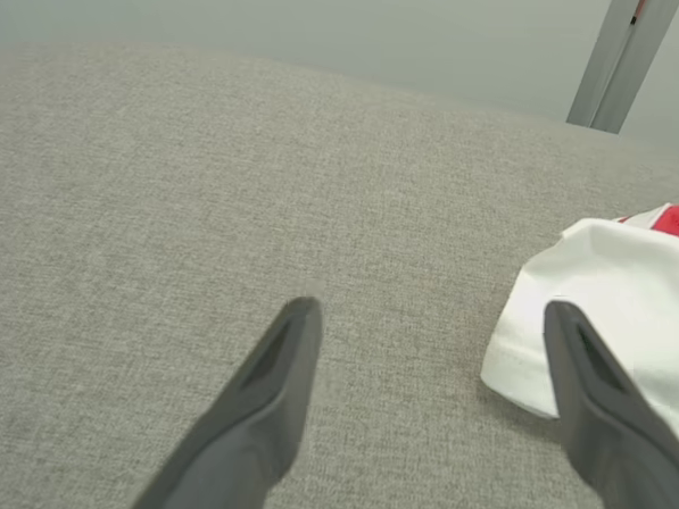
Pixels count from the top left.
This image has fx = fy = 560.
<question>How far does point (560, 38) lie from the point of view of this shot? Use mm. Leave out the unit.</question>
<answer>655</answer>
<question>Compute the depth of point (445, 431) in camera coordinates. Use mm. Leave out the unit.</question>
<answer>180</answer>
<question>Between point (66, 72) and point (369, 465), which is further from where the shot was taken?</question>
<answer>point (66, 72)</answer>
